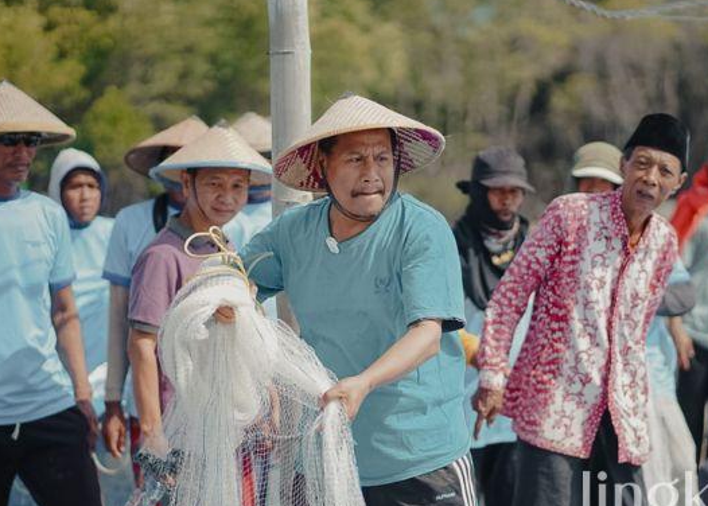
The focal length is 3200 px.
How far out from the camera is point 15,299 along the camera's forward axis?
1018cm

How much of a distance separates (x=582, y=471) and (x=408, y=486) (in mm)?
2157

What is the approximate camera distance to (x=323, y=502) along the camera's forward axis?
7.56 meters

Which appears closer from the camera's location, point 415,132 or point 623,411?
point 415,132

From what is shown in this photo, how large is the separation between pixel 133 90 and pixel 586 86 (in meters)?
28.2

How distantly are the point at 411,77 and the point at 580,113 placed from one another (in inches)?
403

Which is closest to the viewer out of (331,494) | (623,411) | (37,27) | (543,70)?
(331,494)

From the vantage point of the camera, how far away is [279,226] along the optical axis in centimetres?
829

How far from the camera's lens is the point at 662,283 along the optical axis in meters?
10.2

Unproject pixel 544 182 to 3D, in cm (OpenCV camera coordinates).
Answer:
(374, -139, 6286)

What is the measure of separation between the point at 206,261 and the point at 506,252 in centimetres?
474

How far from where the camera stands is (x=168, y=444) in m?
8.05

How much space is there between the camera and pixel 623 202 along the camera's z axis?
397 inches

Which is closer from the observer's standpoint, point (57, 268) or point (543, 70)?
point (57, 268)

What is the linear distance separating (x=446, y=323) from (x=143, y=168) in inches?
197

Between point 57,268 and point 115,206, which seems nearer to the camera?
point 57,268

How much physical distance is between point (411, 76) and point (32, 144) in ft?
140

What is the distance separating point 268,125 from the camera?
50.5 feet

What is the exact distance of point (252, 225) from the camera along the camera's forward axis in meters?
12.2

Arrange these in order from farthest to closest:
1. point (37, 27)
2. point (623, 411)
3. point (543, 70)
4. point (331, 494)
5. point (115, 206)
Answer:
point (543, 70)
point (115, 206)
point (37, 27)
point (623, 411)
point (331, 494)

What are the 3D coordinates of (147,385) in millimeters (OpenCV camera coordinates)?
(-614, 394, 9533)

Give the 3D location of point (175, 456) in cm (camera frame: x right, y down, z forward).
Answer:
(-44, 51, 799)

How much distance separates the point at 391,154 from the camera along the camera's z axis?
8135 mm
